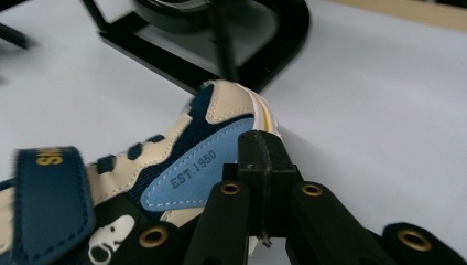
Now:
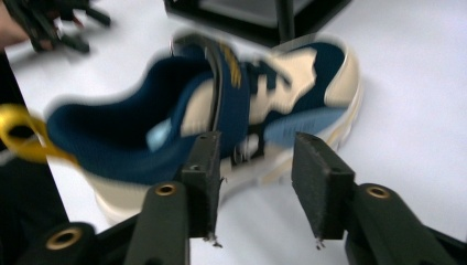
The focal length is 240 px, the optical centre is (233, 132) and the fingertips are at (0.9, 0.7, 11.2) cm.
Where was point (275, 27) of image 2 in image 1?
[217, 74]
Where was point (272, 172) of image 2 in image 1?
out of view
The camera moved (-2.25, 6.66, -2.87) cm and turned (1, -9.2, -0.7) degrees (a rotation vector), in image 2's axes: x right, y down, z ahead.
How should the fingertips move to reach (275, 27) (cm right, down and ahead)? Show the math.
In image 1: (217, 74)
Lens distortion: small
With the camera's turn undone = (217, 74) rotated by (-1, 9.2, 0.7) degrees = (256, 78)
Disparity in y = 78 - 27 = 51 px
Pixels from centre = 78 - 132 = -54 px
Depth = (focal length * move down - pixels from centre * move ahead) / disparity = (240 * 6.66 - (-54) * (-2.87)) / 51 = (1598.4 - 154.98) / 51 = 1443.42 / 51 = 28.3 cm
Right of the camera: about 5.1 cm
Down from the camera: about -12.4 cm
From the fingertips = (right, down, depth) - fingertips = (5.1, -12.4, 28.3) - (0.9, 0.7, 11.2) = (4.2, -13.1, 17.1) cm
Between the fingers? no
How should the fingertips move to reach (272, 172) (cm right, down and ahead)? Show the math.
In image 1: out of view, so can't triangulate
Estimated depth: about 16.7 cm
Right of the camera = (x - centre x) * depth / focal length = (272 - 233) * 16.7 / 240 = 2.7 cm
Down from the camera = (y - centre y) * depth / focal length = (172 - 132) * 16.7 / 240 = 2.8 cm
From the fingertips = (right, down, depth) - fingertips = (2.7, 2.8, 16.7) - (0.9, 0.7, 11.2) = (1.8, 2.1, 5.5) cm
Between the fingers? no
